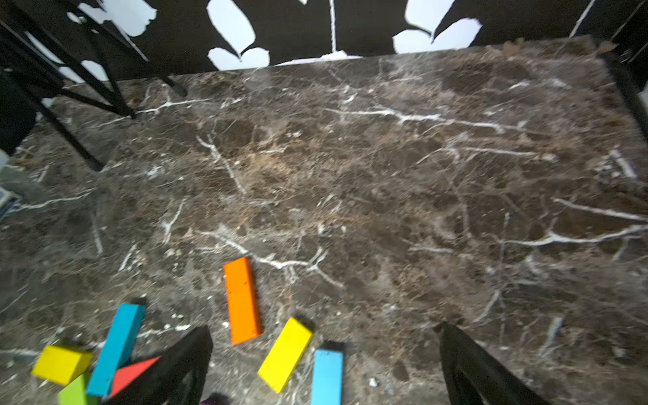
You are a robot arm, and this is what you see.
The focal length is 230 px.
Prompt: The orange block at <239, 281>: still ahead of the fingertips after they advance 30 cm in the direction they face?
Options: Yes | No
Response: No

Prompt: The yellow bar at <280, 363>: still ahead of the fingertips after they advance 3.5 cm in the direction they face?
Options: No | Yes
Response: Yes

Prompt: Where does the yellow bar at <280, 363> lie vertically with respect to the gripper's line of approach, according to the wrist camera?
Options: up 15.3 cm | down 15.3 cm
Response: down 15.3 cm

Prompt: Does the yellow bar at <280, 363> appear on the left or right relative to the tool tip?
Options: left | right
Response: left

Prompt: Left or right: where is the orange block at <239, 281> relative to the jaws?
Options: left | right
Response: left

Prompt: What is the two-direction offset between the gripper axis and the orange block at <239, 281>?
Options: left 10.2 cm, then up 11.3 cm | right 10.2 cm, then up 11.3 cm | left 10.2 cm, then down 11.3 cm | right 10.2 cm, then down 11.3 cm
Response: left 10.2 cm, then down 11.3 cm

